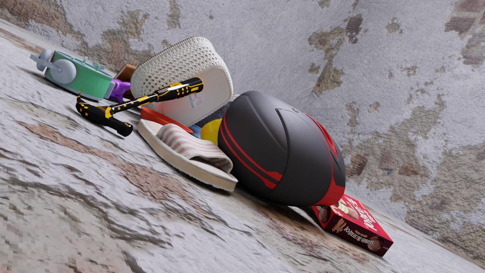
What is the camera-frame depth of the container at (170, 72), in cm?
88.6
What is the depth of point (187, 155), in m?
0.558
